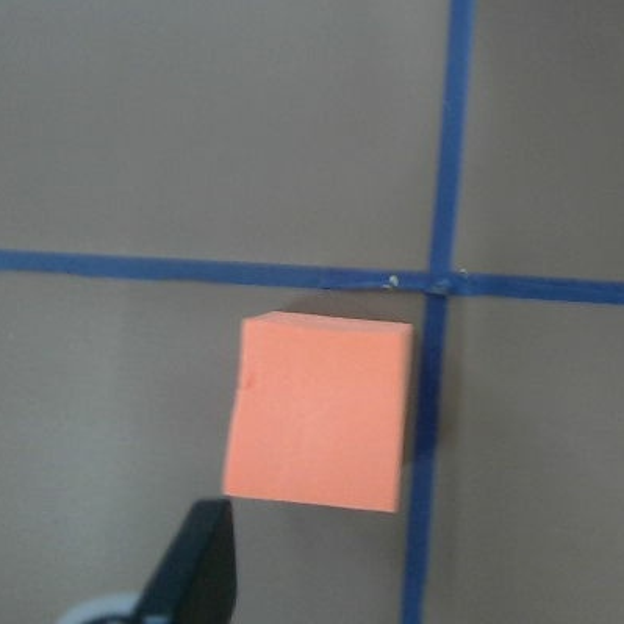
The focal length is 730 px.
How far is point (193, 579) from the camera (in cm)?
11.7
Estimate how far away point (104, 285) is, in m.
0.307
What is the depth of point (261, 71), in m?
0.310
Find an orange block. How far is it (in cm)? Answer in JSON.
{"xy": [321, 388], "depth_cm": 24.6}
